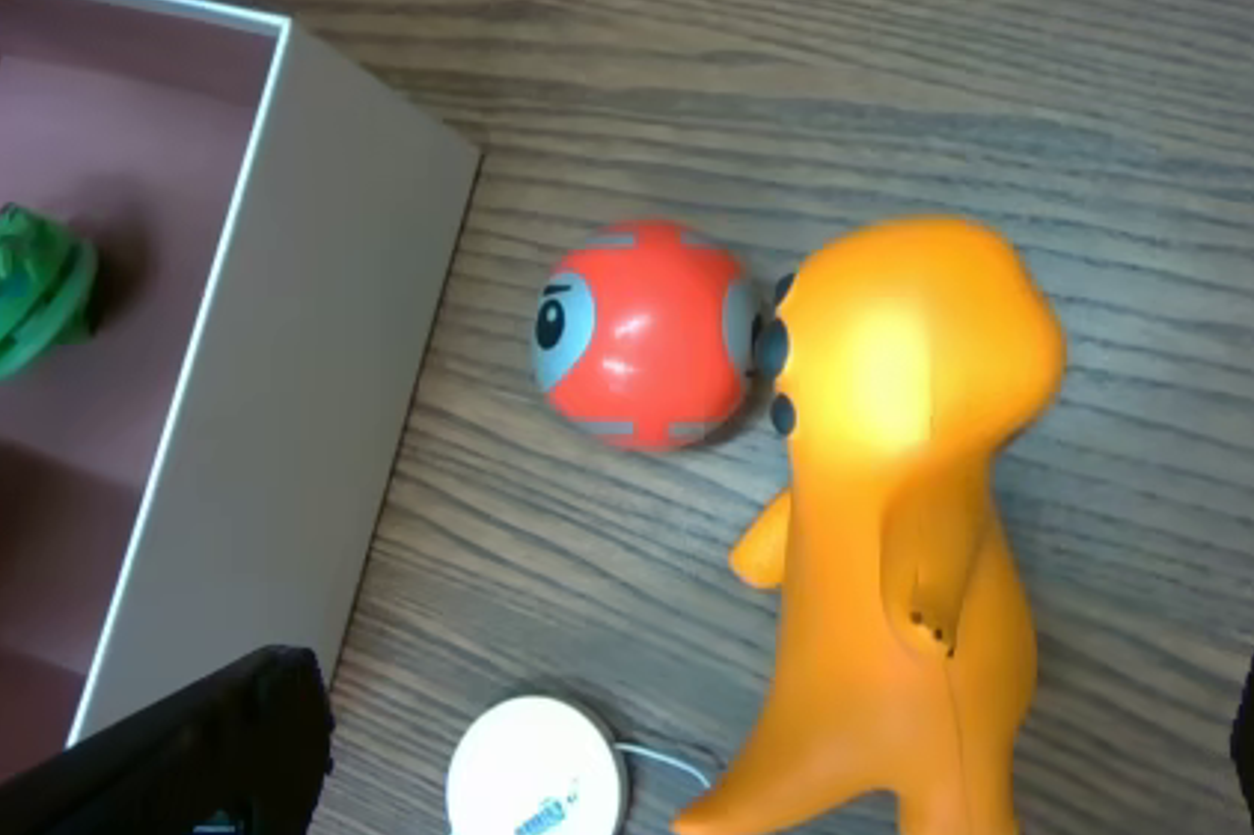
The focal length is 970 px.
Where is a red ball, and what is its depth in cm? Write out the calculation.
Position in the image: (646, 307)
Endpoints: (631, 448), (655, 220)
Apparent span = √((655 − 631)² + (448 − 220)²) = 229 px
Actual span ≈ 5.6 cm
Depth = focal length × actual span ÷ apparent span = 970 × 5.6 ÷ 229 = 23.7 cm
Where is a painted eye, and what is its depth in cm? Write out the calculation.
Position in the image: (569, 307)
Endpoints: (547, 392), (577, 273)
Apparent span = √((577 − 547)² + (392 − 273)²) = 123 px
Actual span ≈ 3.0 cm
Depth = focal length × actual span ÷ apparent span = 970 × 3.0 ÷ 123 = 23.7 cm
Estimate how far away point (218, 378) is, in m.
0.215
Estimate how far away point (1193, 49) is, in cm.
26.5
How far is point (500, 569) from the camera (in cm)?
28.1
